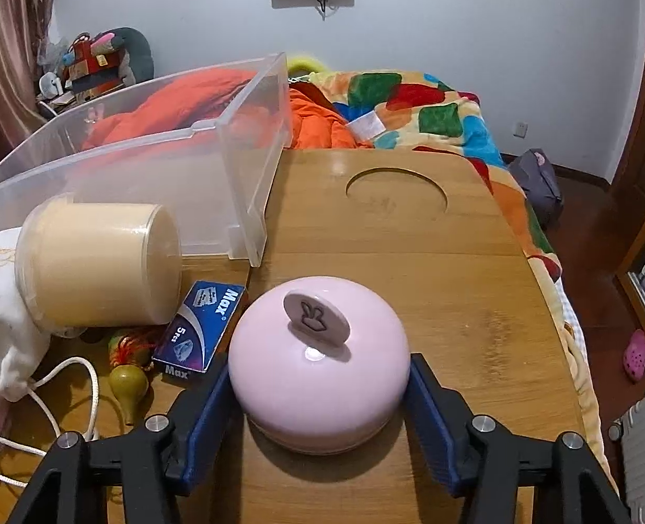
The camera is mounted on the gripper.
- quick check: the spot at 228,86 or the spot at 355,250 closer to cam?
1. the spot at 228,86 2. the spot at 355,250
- 2.
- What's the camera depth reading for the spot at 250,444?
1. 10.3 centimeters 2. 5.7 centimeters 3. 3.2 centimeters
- 1.
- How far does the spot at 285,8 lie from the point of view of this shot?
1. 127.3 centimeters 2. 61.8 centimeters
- 1.
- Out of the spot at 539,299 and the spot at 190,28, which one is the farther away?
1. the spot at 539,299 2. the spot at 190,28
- 2.
